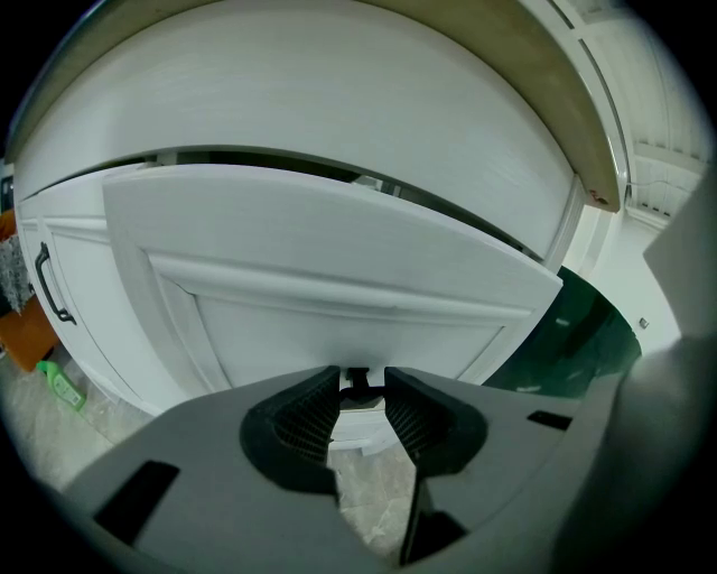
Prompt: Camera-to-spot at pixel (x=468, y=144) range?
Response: ~6.5 cm

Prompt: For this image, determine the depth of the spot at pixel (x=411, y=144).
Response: ~6.6 cm

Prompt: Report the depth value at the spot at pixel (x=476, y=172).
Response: ~7.4 cm

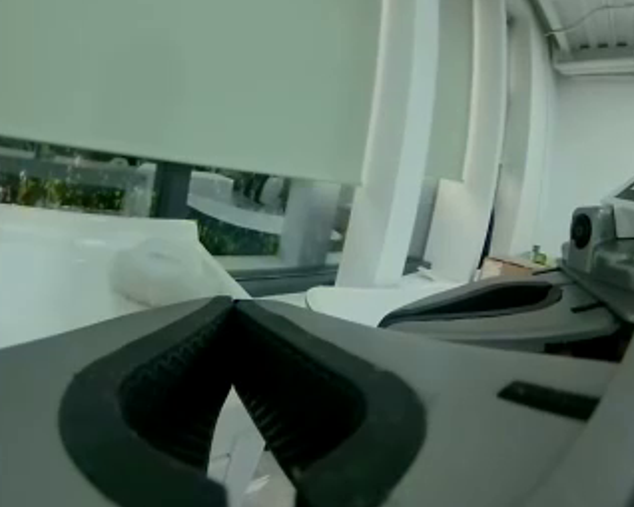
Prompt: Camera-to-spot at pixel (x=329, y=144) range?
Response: ~112.7 cm

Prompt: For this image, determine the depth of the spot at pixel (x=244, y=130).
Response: ~86.8 cm

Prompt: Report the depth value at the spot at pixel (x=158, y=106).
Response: ~66.6 cm

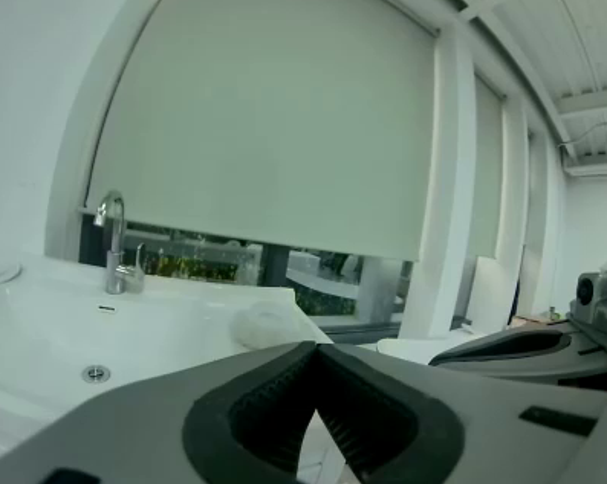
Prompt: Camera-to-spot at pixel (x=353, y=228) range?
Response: ~102.7 cm

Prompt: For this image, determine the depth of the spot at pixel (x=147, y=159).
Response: ~68.6 cm

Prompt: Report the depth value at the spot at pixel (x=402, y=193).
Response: ~111.8 cm

